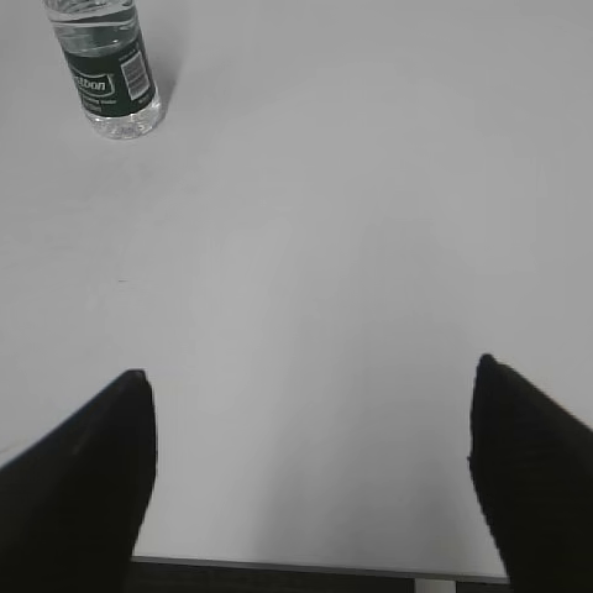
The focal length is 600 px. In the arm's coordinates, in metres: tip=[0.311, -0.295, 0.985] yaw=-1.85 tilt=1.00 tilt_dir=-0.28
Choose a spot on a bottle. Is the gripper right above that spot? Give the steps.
Bottle: pixel (98, 31)
Where the gripper would land: (303, 561)
Error right in the image ~ -0.139 m
Error up in the image ~ 0.320 m
Image right, in the arm's axes = (cos(yaw), sin(yaw)) = (cos(-1.85), sin(-1.85)) = (-0.276, -0.961)
Image up, in the arm's axes = (-sin(yaw), cos(yaw)) = (0.961, -0.276)
Move = error right * image right + error up * image up = -0.139 * (-0.276, -0.961) + 0.320 * (0.961, -0.276) = (0.346, 0.045) m
Goal = tip + move = (0.311, -0.295) + (0.346, 0.045) = (0.657, -0.250) m
Length of the move = sqrt(0.346**2 + 0.045**2) = 0.349 m
Lined up (within 0.02 m)? 0.349 >= 0.02, so no
